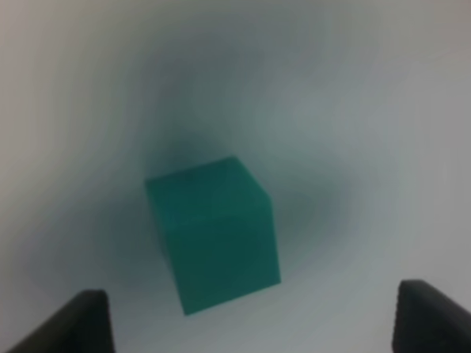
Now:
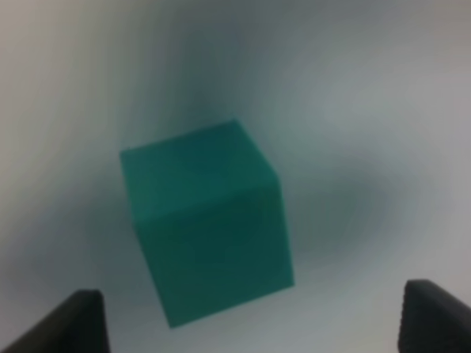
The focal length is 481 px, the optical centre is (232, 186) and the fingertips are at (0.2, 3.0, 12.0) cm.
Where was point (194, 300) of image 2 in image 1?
[202, 291]
